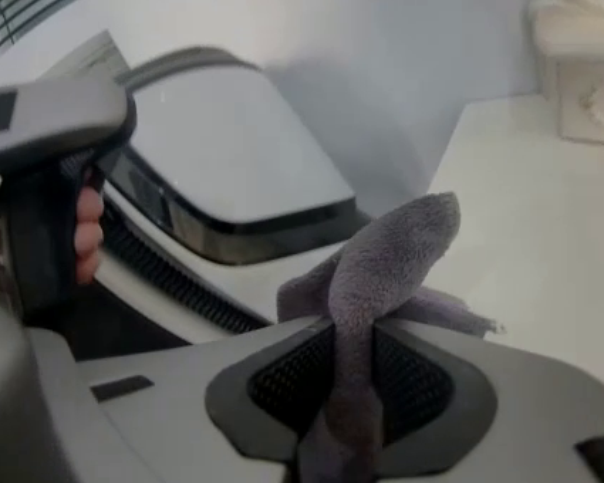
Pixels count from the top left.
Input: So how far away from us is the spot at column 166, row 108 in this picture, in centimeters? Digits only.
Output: 19.3
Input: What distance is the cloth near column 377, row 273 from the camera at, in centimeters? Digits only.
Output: 9.9
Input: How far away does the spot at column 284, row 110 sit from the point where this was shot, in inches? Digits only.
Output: 12.0
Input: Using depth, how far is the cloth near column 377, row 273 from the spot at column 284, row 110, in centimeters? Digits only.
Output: 30.7
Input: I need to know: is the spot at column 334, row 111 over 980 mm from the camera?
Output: Nope.
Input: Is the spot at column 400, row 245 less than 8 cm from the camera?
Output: Nope.
